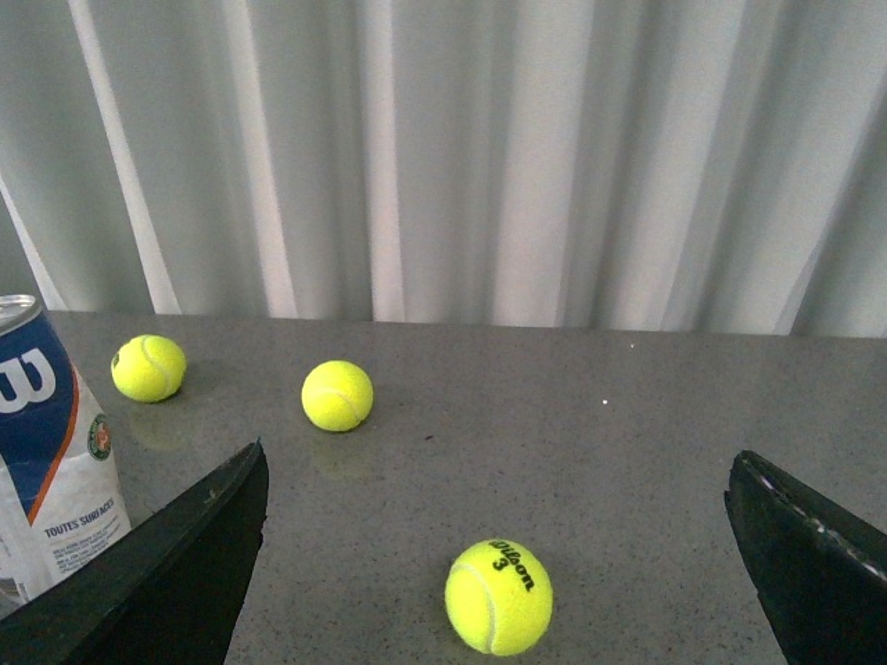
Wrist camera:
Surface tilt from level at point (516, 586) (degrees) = 22
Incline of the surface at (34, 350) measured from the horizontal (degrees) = 76
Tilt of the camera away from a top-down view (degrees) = 61
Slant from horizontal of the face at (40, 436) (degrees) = 88
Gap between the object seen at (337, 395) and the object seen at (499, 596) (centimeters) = 20
